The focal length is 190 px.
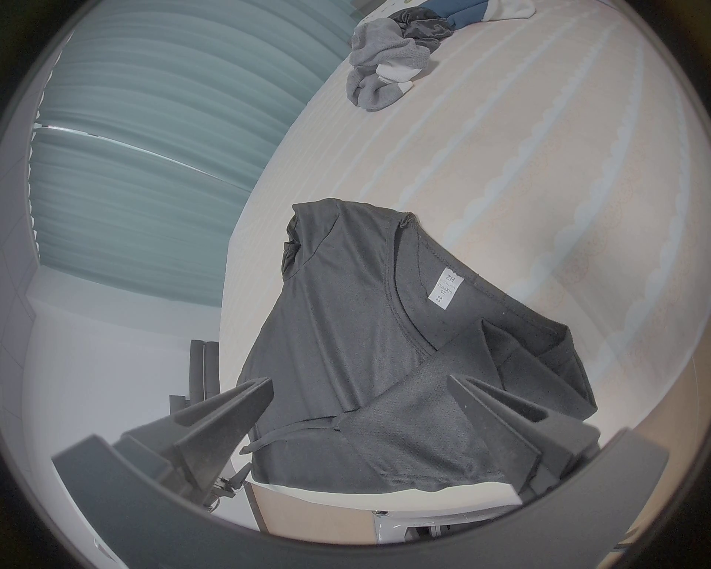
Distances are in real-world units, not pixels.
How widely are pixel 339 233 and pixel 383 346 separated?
6.57 inches

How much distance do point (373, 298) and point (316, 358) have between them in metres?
0.118

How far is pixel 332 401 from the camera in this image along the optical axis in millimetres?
210

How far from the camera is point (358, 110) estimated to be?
350 millimetres

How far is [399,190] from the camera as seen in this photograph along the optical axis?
0.219 m

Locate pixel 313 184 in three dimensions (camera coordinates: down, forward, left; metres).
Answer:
(-0.225, 0.400, 0.094)

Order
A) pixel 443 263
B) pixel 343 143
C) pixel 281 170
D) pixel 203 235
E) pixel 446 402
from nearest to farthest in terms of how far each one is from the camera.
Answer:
pixel 446 402 < pixel 443 263 < pixel 343 143 < pixel 281 170 < pixel 203 235

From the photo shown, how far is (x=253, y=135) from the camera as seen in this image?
1.055 meters

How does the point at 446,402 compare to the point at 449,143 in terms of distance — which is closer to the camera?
the point at 446,402

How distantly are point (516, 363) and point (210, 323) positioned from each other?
2.847 meters

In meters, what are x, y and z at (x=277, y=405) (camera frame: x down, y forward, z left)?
(0.217, 0.295, 0.138)

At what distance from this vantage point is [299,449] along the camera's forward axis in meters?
0.229

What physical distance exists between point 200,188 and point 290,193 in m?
1.348

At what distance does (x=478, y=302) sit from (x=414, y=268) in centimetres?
6.8

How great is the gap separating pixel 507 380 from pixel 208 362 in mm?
2557

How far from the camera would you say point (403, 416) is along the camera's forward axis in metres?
0.147

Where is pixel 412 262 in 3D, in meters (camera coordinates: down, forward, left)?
(-0.021, 0.184, -0.057)

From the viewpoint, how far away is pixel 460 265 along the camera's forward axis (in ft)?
0.498

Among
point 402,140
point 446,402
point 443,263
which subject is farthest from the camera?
point 402,140

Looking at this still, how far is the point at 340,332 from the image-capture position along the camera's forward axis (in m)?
0.229

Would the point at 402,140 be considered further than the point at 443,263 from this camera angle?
Yes

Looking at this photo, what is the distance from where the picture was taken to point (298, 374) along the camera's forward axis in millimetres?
269

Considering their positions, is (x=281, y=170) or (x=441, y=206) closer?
(x=441, y=206)
